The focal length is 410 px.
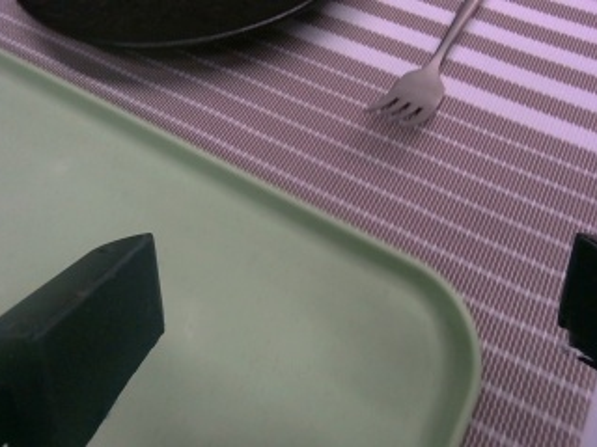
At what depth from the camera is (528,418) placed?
0.13 meters

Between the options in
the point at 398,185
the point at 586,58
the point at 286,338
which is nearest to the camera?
the point at 286,338

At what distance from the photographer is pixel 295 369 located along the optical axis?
137 millimetres

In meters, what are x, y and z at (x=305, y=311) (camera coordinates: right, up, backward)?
(0.003, -0.032, -0.145)

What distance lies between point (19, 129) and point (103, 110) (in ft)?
0.14

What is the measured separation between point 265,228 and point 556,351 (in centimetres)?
11.3

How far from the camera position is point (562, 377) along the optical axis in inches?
5.11

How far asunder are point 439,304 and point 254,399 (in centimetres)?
6.9

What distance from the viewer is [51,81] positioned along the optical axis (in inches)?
7.72

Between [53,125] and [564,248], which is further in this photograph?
[53,125]

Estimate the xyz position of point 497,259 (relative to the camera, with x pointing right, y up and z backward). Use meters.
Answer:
(0.075, -0.014, -0.149)

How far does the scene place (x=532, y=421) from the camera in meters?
0.12

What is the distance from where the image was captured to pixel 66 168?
182 millimetres

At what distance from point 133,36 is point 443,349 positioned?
189 millimetres

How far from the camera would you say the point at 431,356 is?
134mm

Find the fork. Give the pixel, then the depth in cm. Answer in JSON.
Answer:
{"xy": [422, 88], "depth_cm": 18.5}

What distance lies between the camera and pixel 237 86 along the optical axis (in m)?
0.20
